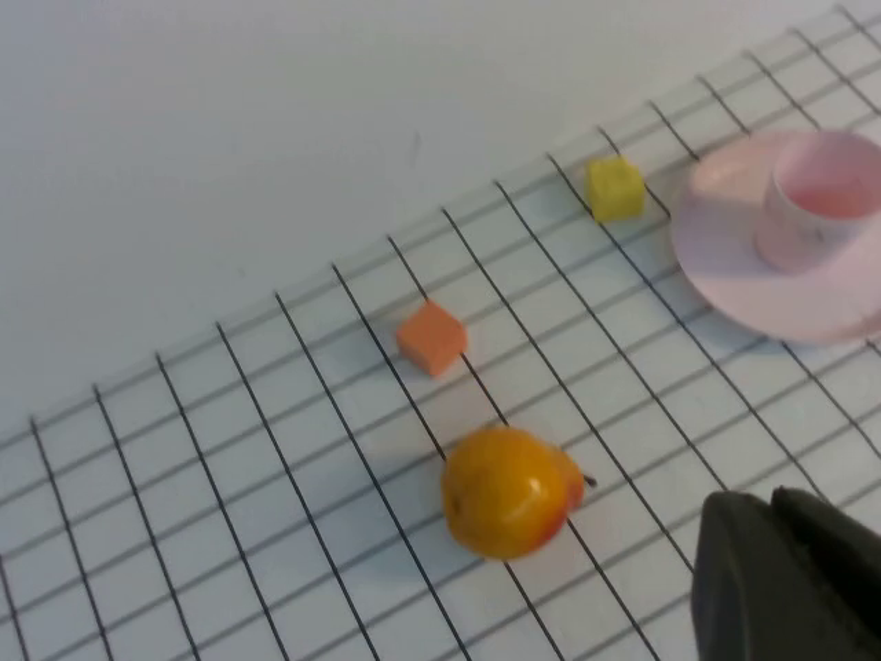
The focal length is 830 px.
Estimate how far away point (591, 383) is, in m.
0.57
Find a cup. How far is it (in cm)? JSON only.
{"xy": [823, 186], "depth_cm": 56.3}
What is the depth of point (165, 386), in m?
0.60
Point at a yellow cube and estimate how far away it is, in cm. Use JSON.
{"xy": [616, 189], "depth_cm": 60.5}
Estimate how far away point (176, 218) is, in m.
0.52
